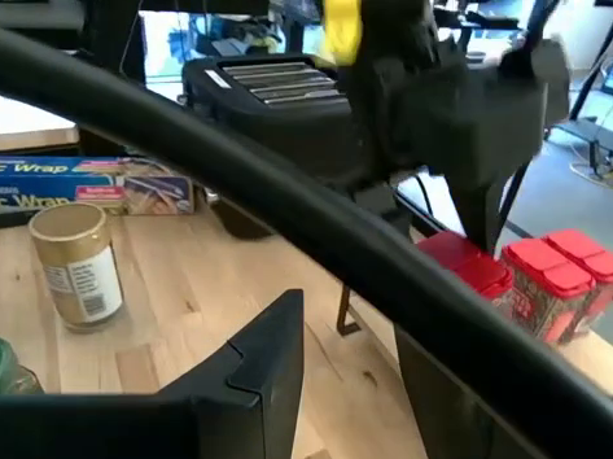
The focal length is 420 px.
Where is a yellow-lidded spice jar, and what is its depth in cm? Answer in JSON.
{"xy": [69, 228], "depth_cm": 35.2}
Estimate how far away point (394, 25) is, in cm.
20.8
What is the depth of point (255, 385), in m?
0.06
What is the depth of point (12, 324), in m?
0.40
